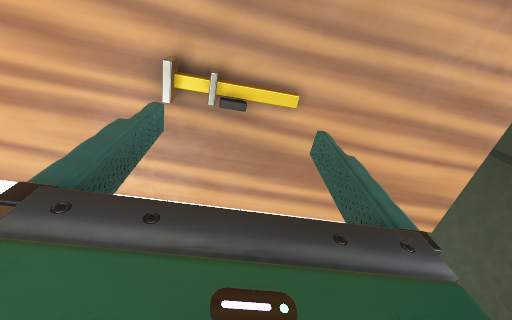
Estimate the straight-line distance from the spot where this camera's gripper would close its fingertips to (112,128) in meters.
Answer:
0.099

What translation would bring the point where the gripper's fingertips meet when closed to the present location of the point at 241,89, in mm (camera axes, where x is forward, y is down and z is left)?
(60, -53, 4)

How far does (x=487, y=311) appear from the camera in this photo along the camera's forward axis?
1.000m

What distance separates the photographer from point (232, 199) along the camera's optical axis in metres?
0.360

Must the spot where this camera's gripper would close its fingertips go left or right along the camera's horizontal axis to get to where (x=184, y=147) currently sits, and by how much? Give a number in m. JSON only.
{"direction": "left", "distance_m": 0.082}

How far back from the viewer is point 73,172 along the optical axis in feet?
0.315

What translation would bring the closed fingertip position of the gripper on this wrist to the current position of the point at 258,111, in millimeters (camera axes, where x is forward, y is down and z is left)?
(90, -35, -15)

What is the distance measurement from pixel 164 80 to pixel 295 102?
14.4 cm

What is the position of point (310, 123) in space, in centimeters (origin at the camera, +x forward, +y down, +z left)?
(30.7, -4.7, -7.0)

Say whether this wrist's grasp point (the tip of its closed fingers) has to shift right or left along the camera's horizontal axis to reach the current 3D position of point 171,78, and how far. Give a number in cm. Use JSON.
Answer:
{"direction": "left", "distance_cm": 7.3}

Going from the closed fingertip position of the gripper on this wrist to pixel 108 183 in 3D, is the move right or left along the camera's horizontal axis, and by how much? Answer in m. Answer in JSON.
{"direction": "left", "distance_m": 0.060}

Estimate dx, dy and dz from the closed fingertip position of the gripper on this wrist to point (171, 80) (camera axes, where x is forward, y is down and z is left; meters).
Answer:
(0.037, -0.055, 0.073)

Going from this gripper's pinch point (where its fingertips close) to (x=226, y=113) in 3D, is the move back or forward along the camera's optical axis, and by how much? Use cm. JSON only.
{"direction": "forward", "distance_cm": 9.0}

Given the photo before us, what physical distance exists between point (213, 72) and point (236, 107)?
0.043 m

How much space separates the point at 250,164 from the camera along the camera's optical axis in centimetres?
33.2

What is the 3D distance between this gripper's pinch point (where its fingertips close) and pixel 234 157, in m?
0.123

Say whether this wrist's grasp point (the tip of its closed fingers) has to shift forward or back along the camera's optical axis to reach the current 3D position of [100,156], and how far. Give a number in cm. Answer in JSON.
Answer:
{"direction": "back", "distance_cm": 9.5}

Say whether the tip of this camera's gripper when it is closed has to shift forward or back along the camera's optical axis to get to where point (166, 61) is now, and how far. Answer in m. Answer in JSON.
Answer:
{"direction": "forward", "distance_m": 0.027}

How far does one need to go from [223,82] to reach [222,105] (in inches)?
0.99

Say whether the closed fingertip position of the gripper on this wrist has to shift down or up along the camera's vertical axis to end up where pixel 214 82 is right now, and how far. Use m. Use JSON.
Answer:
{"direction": "up", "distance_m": 0.056}
